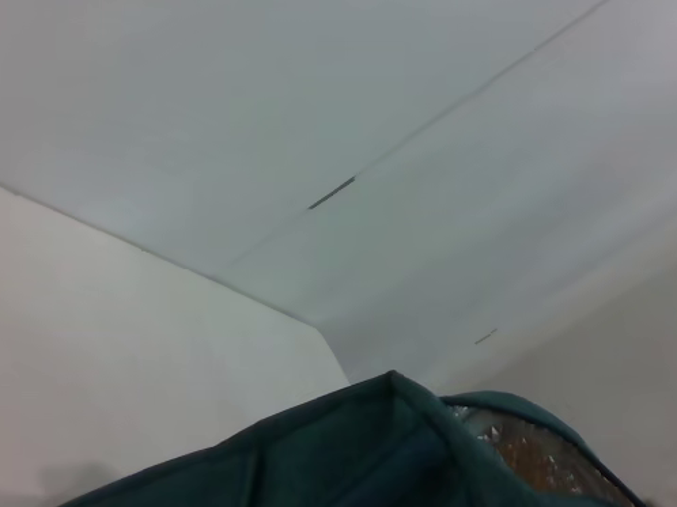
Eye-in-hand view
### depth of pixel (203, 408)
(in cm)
53.2 cm

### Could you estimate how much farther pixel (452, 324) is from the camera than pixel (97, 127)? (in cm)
71.9 cm

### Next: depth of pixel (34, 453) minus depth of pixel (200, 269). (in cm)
-29.7 cm

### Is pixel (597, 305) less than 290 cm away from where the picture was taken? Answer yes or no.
Yes

